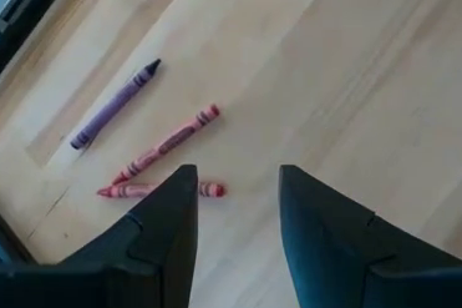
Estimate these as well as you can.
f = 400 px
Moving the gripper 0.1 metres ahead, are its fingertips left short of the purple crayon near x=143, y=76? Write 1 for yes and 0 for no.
1
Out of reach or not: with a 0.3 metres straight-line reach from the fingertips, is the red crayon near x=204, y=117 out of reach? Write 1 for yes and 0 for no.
0
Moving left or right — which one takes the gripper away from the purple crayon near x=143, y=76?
right
